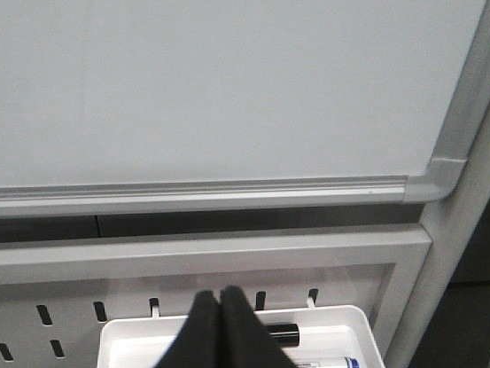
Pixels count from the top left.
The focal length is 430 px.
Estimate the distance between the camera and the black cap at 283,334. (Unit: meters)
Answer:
0.335m.
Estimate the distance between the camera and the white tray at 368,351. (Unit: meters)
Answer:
0.321m.
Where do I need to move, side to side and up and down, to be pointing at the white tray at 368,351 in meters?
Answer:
Right: 0.110m; down: 0.144m.
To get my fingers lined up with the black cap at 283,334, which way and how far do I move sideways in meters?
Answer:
Right: 0.050m.
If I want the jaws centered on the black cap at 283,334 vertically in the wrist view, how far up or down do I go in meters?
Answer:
Down: 0.141m.
